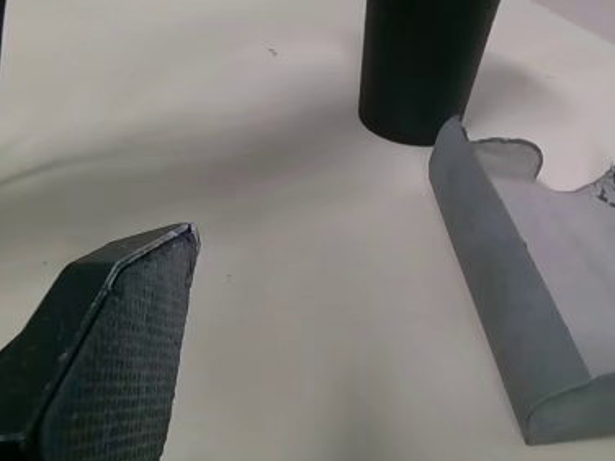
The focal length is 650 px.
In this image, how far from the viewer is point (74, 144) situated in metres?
0.319

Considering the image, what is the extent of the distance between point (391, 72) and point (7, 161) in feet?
0.613

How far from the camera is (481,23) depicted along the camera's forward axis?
0.318 meters

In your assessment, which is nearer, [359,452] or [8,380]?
[8,380]

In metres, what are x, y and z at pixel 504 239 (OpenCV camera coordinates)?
(0.073, 0.003, 0.236)

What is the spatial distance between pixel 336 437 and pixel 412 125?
0.634 ft

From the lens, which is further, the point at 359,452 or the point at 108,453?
the point at 359,452

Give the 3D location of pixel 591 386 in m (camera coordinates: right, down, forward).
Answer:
(0.085, 0.047, 0.188)

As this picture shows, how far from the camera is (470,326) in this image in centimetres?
24.2

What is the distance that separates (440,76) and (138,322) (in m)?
0.277

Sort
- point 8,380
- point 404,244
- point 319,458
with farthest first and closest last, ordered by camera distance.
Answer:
point 404,244, point 319,458, point 8,380

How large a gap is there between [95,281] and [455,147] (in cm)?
23.7

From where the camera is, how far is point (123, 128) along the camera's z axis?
33.7 centimetres

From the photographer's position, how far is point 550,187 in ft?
1.075

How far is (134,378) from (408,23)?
0.872 feet

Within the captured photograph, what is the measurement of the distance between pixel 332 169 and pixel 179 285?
0.233 metres

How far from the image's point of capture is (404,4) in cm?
30.0

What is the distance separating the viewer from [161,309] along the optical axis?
0.088 meters

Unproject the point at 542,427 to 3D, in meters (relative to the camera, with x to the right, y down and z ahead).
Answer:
(0.072, 0.061, 0.196)

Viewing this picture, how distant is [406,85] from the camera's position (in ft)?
1.077

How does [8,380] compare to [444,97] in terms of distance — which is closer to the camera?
[8,380]

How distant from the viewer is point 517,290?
22.0 centimetres

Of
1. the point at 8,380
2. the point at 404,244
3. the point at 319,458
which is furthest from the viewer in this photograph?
the point at 404,244
